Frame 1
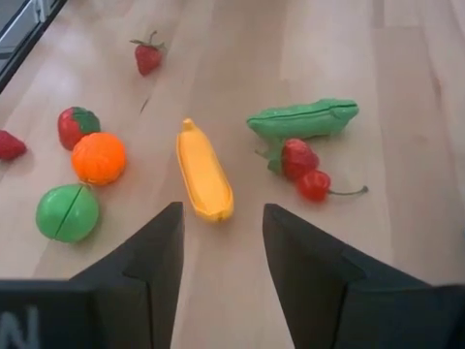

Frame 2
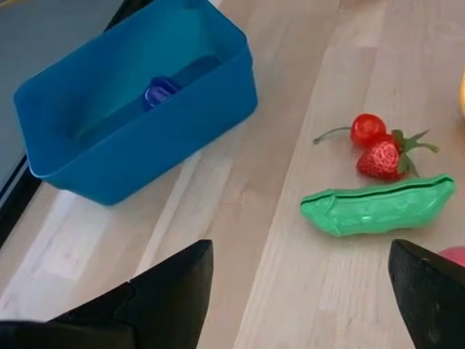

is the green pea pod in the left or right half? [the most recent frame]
Right.
